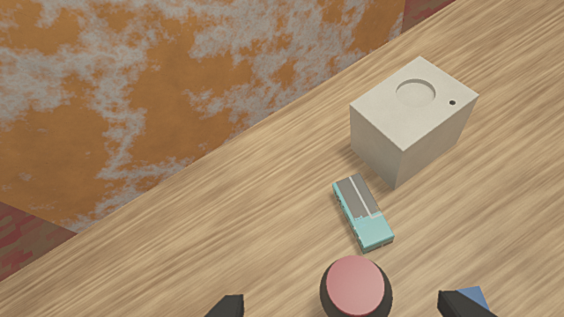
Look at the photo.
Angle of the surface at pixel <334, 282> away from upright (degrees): 90°
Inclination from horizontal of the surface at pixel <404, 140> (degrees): 0°
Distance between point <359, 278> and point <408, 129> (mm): 125 mm
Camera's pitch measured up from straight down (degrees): 32°
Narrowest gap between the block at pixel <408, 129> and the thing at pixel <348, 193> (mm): 18 mm
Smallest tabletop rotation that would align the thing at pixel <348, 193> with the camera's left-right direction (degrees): 71°
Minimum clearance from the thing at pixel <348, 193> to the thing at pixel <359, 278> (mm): 18 mm
